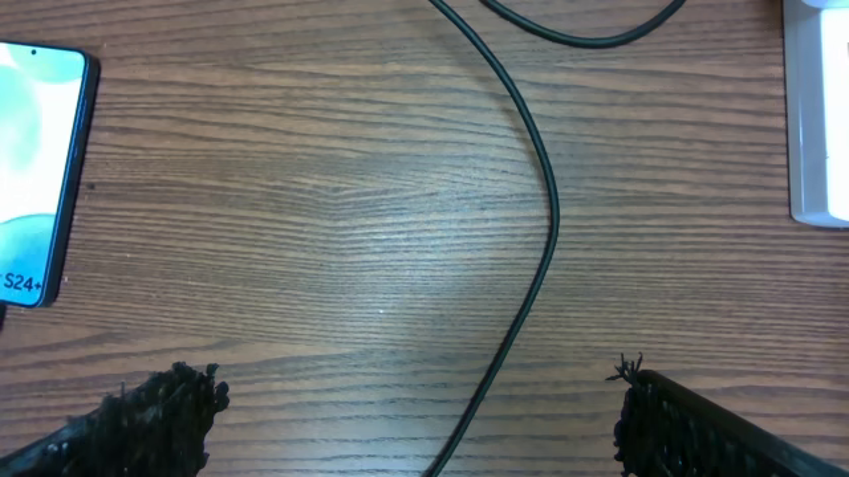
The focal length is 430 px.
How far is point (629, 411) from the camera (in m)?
0.095
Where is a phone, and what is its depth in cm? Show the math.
Location: (33, 159)
Endpoints: (49, 47), (49, 305)
Apparent size = 305 - 47 = 258 px
Physical size ≈ 15.7 cm
Distance from the camera = focal length * physical size / apparent size = 430 * 15.7 / 258 = 26.2 cm
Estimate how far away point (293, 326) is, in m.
0.245
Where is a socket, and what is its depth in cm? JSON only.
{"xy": [823, 119], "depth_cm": 20.2}
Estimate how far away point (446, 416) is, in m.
0.234
